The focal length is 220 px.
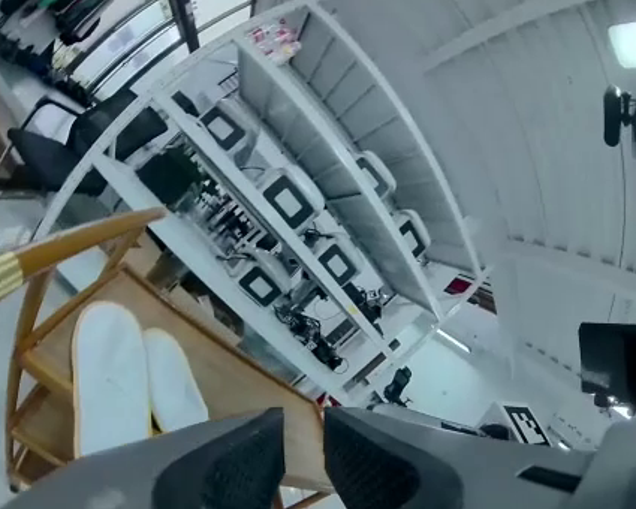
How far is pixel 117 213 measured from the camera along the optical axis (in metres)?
1.18

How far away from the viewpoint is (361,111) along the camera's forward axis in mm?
1313

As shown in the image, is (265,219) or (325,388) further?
(325,388)

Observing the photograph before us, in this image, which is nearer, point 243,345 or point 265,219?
point 265,219

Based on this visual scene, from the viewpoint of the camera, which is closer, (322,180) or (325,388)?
(325,388)

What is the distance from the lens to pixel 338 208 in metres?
1.58

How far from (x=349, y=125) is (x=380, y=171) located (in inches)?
20.77

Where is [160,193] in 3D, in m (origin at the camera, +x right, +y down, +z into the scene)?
(-0.789, -0.340, 1.021)

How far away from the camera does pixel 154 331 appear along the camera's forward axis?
30.5 cm

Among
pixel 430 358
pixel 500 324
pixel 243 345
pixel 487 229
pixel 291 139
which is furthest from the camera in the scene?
pixel 430 358

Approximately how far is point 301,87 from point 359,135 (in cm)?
52.0

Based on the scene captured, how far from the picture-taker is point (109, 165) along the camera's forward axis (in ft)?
2.45

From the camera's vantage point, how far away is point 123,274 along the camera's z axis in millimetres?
354

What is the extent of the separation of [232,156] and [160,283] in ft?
2.34

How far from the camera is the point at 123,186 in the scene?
77.1cm

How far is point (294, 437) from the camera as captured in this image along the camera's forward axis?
385mm

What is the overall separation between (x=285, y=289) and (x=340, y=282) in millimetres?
320

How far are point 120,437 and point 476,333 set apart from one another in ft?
18.28

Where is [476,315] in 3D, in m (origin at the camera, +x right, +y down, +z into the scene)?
(3.077, 1.047, 3.821)

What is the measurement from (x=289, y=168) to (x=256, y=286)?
613 mm

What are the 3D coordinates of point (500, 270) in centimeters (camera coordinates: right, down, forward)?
(206.8, 9.7, 223.1)

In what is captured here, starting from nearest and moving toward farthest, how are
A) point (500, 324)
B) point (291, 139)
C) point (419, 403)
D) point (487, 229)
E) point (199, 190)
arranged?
point (199, 190) → point (291, 139) → point (487, 229) → point (500, 324) → point (419, 403)

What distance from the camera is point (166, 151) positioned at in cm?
99.6
